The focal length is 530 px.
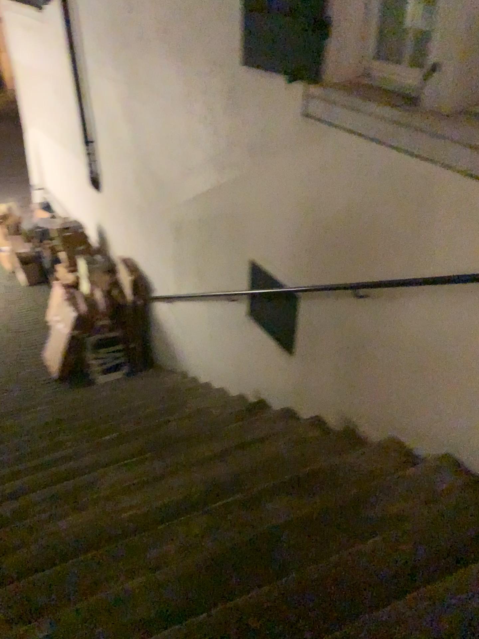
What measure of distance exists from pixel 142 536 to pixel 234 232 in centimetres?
202

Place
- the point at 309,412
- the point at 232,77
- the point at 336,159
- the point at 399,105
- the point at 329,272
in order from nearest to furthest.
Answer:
the point at 399,105, the point at 336,159, the point at 329,272, the point at 232,77, the point at 309,412

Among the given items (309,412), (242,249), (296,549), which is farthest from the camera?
(242,249)

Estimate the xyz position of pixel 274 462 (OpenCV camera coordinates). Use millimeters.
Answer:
(192, 796, 2826)

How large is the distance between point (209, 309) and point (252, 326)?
63 centimetres

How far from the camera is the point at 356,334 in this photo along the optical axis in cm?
272

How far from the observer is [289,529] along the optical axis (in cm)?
211

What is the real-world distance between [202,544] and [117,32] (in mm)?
4052

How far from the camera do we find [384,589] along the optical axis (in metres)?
1.62

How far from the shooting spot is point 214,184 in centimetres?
361

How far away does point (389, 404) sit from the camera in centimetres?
262

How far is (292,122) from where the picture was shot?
271 cm

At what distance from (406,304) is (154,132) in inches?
109

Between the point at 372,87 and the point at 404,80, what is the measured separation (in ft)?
0.56

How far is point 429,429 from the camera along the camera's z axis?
94.6 inches

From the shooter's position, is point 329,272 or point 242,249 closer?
point 329,272

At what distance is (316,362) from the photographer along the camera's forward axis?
310cm

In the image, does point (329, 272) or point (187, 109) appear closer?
point (329, 272)

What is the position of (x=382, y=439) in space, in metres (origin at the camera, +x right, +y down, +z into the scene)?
(0.74, 0.65, 2.73)

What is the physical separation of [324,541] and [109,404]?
3.11 metres

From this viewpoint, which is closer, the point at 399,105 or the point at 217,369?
the point at 399,105

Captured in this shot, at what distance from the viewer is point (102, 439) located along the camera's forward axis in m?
3.83

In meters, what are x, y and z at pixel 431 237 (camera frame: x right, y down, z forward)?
(0.78, -0.30, 2.13)
